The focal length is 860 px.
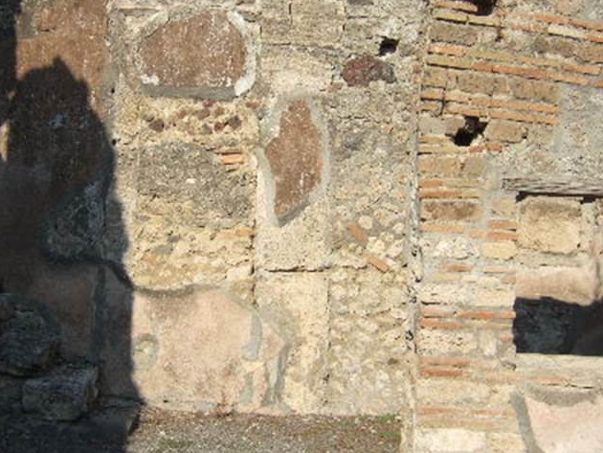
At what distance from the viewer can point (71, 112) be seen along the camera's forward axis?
5.85m

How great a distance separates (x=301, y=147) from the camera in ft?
19.6

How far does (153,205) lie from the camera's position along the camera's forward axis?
5889mm

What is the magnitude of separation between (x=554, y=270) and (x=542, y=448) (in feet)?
17.6

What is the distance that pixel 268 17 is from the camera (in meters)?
5.99

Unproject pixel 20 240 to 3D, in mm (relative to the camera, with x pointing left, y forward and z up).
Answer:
(1917, 5800, -98)

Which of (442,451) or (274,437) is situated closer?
(442,451)

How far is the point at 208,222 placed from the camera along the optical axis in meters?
5.90

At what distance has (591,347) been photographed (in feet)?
28.0

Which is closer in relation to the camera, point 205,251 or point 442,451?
point 442,451

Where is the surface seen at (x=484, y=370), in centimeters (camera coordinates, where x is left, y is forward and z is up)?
(-76, 363, -60)

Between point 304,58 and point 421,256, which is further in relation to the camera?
point 304,58

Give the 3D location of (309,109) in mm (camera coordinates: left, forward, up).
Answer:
(-54, 5991, 808)

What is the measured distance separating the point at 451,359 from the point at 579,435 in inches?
24.3

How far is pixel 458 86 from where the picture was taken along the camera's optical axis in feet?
12.1

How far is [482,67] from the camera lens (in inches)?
146

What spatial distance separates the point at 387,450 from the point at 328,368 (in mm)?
810

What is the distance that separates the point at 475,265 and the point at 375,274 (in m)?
2.38

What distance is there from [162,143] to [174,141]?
86mm

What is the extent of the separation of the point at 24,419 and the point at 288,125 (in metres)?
2.59

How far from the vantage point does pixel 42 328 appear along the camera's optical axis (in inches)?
223
